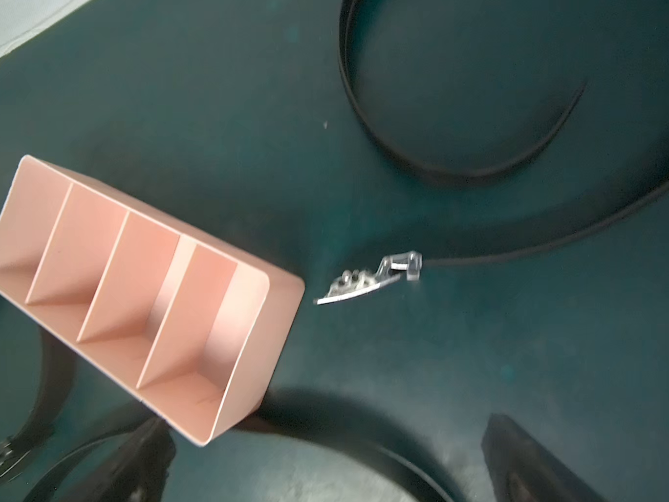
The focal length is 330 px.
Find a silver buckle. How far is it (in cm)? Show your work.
Location: (357, 283)
Edge pixels: (329, 288), (422, 262)
Size in pixels = √((422 − 329)² + (288 − 262)²) = 97 px
Physical size ≈ 6.9 cm
Depth = focal length × physical size / size in pixels = 330 × 6.9 / 97 = 23.5 cm
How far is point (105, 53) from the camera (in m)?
0.415
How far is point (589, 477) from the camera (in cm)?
21.7
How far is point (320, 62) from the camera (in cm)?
31.9
